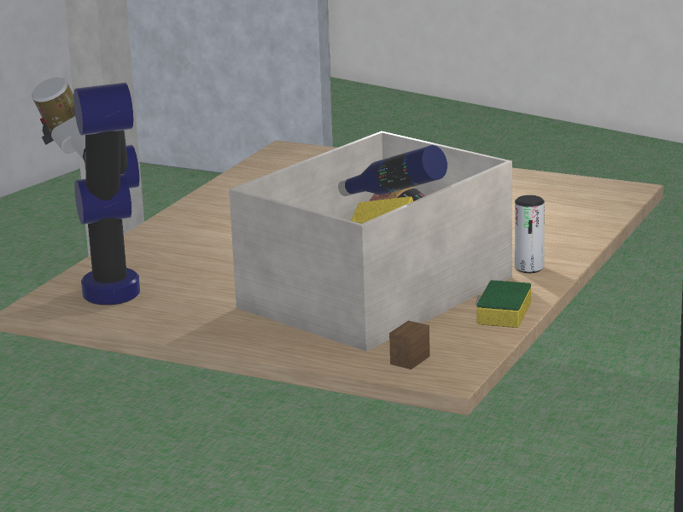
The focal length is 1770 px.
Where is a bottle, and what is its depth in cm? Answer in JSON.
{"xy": [398, 172], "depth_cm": 303.3}
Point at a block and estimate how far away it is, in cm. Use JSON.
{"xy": [409, 345], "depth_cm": 281.7}
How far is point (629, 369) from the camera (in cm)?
456.2
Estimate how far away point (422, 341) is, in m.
2.845
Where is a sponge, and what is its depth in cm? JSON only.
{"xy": [504, 304], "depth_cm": 297.0}
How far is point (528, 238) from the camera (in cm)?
316.4
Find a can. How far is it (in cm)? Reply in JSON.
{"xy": [54, 101], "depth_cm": 339.0}
